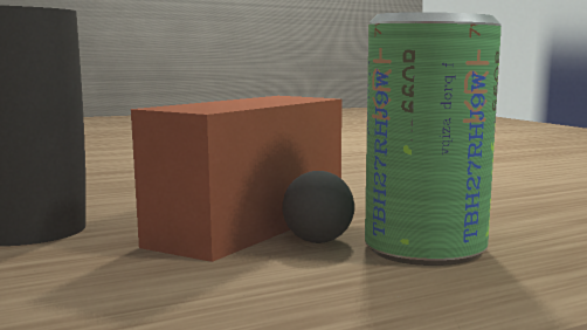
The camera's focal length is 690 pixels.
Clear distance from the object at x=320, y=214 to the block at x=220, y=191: 0.007 m
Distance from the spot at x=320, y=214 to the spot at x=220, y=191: 0.053 m
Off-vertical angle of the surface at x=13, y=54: 0°
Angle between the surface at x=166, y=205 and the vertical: 0°
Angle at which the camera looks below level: 9°
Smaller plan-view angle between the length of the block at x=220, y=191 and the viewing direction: 32°
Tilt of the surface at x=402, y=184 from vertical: 0°
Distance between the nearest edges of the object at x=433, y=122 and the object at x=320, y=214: 0.007 m
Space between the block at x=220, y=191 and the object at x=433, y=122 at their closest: 0.052 m
